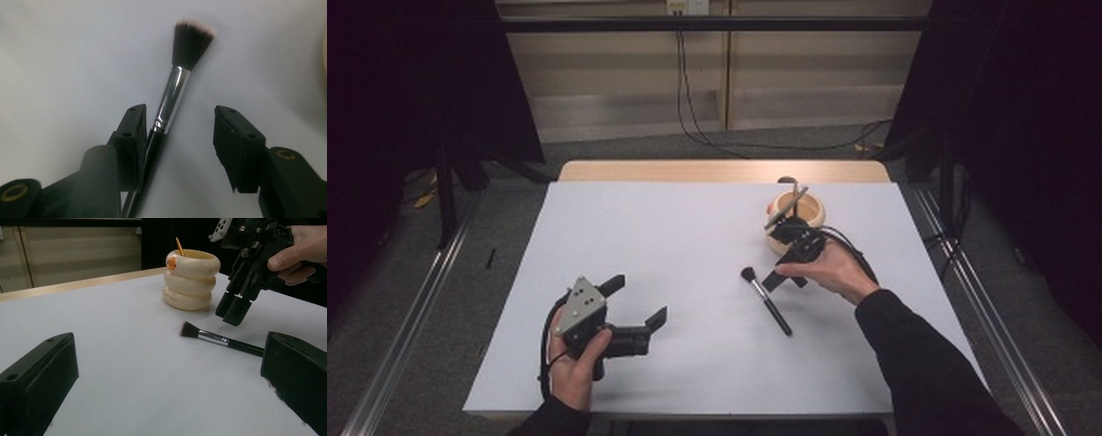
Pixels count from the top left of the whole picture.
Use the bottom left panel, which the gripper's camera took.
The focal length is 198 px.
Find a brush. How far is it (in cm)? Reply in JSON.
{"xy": [224, 341], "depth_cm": 29.5}
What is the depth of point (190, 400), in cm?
21.0
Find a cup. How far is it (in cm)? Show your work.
Position in the image: (192, 279)
Edge pixels: (166, 270), (215, 284)
Apparent size = √((215 - 166)² + (284 - 270)²) = 51 px
True size ≈ 9.5 cm
Depth = focal length × true size / apparent size = 198 × 9.5 / 51 = 36.9 cm
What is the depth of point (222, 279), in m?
0.576
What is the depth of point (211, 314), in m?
0.385
